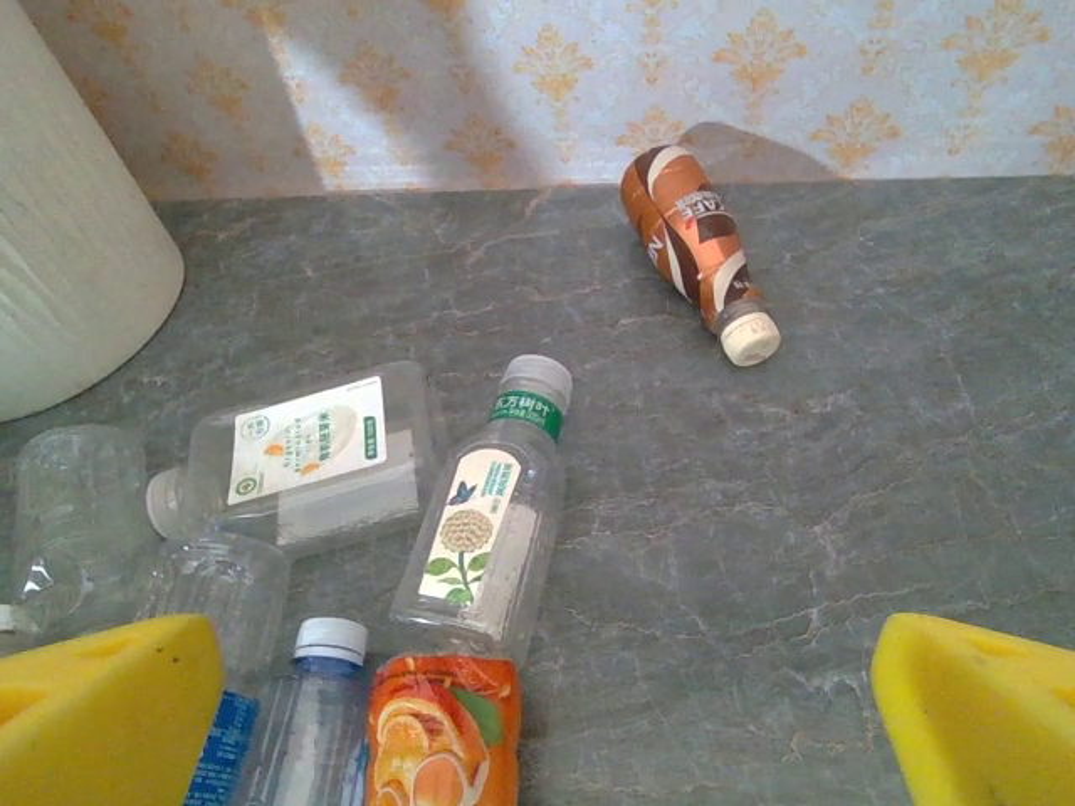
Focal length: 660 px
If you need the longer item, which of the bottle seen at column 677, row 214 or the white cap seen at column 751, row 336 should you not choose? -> The white cap.
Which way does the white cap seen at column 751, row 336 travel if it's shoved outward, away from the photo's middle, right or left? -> Right.
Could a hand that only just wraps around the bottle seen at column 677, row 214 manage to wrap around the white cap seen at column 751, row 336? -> Yes.
